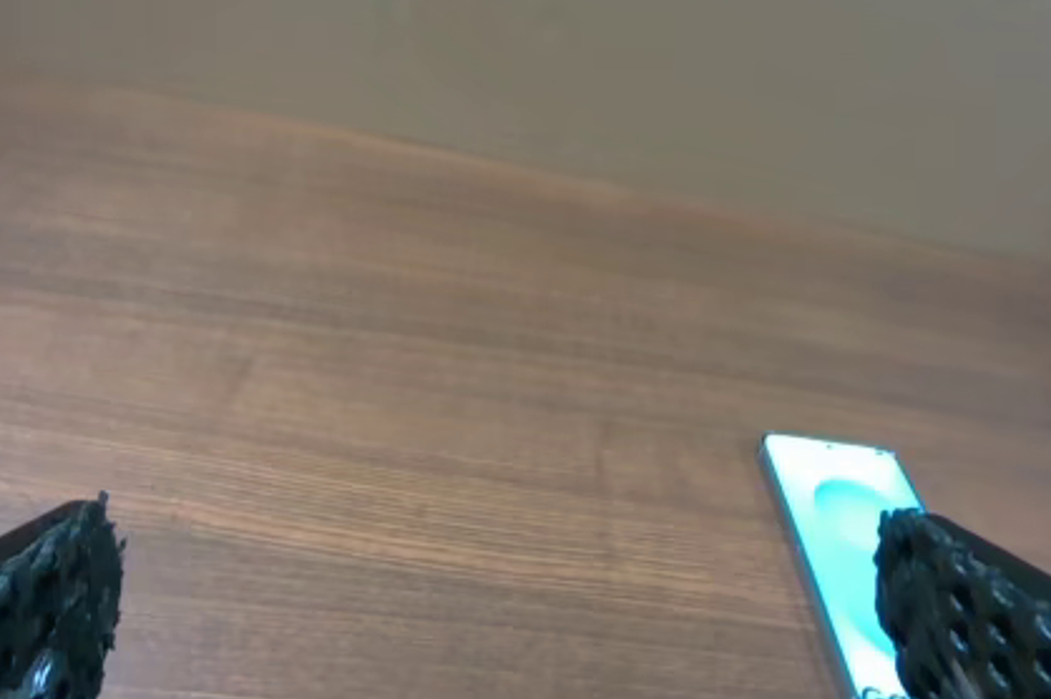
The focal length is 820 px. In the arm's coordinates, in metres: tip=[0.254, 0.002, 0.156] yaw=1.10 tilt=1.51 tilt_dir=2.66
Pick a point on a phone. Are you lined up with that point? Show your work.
Phone: pixel (841, 481)
Where the gripper would land if it went straight down: below the image
Error right in the image ~ 0.186 m
Error up in the image ~ 0.208 m
Image right, in the arm's axes = (cos(yaw), sin(yaw)) = (cos(1.10), sin(1.10)) = (0.454, 0.891)
Image up, in the arm's axes = (-sin(yaw), cos(yaw)) = (-0.891, 0.454)
Move = error right * image right + error up * image up = 0.186 * (0.454, 0.891) + 0.208 * (-0.891, 0.454) = (-0.101, 0.260) m
New position = tip + move = (0.254, 0.002) + (-0.101, 0.260) = (0.153, 0.262) m
Length of the move = sqrt((-0.101)**2 + 0.260**2) = 0.279 m
Lined up (within 0.02 m)? 0.279 >= 0.02, so no
